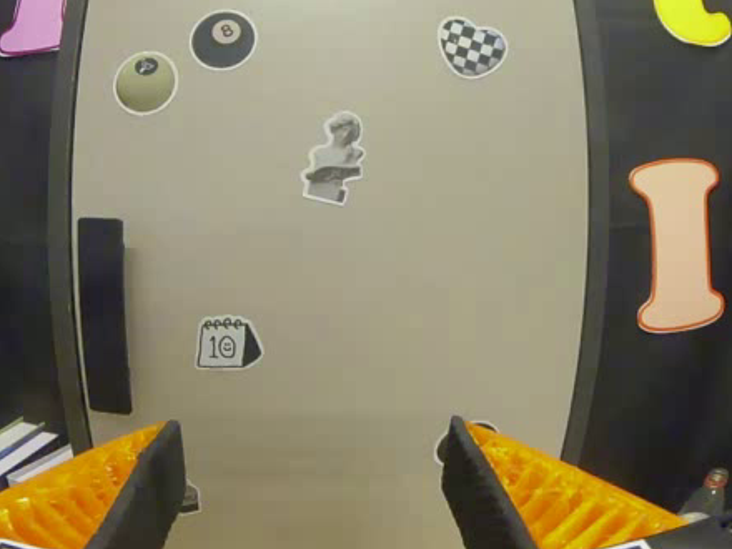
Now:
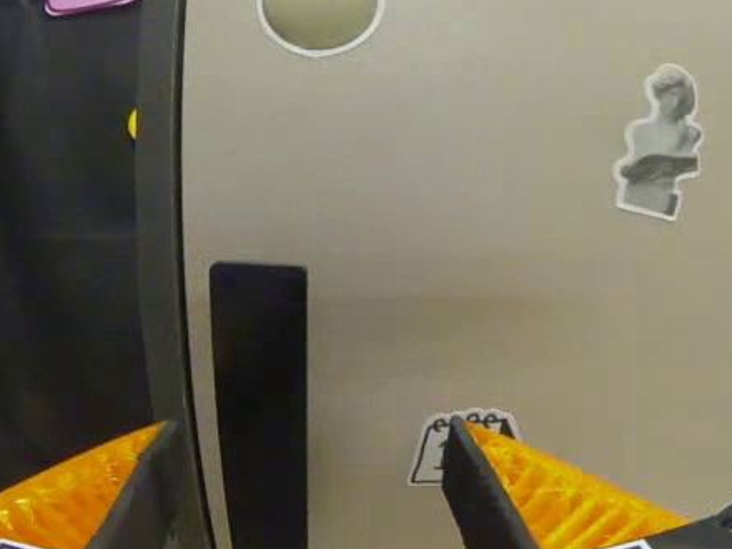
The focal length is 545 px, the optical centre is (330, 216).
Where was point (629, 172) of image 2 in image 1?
[311, 176]
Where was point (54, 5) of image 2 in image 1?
[2, 48]
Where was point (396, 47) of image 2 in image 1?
[183, 109]
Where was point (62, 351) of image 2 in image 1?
[1, 338]
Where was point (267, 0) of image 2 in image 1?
[117, 83]
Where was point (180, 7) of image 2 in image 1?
[73, 87]
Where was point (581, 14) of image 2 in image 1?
[289, 83]
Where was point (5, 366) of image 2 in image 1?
out of view
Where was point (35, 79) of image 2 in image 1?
out of view
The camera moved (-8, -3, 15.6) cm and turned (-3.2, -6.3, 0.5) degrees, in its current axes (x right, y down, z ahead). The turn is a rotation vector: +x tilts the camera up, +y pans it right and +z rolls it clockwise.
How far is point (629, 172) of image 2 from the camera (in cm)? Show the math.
In image 1: (311, 176)
Lens distortion: too large to triangulate
Depth ≈ 17.2 cm
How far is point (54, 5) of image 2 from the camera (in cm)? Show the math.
In image 1: (2, 48)
Lens distortion: too large to triangulate
Depth ≈ 70.8 cm
